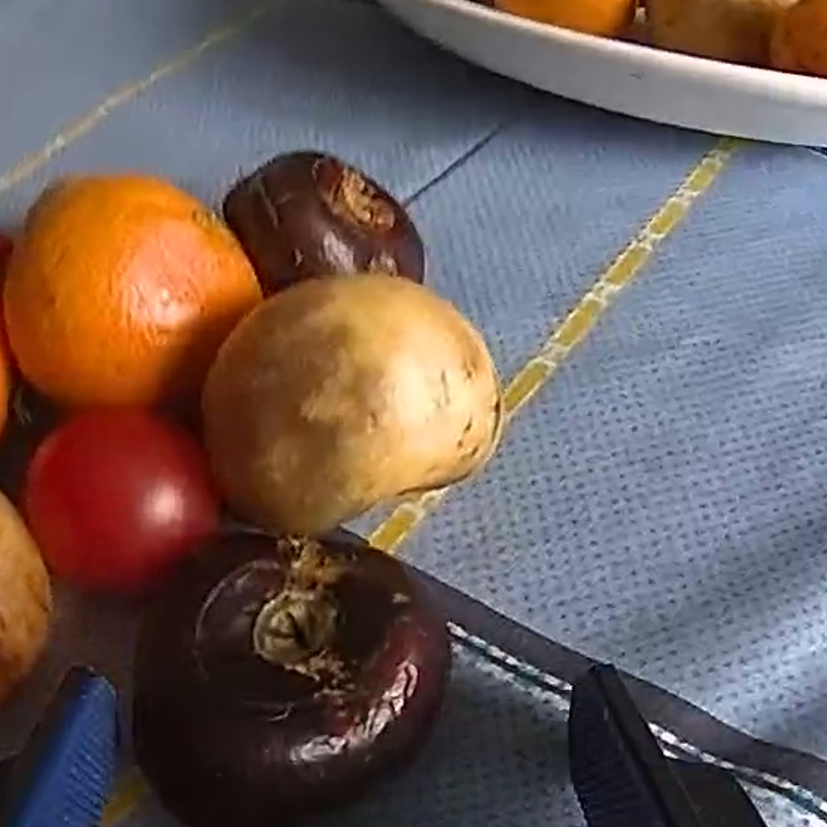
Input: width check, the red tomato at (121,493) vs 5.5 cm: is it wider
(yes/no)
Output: No
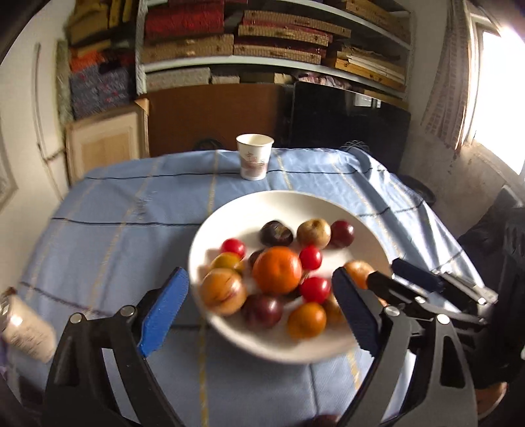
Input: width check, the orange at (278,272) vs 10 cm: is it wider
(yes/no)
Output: No
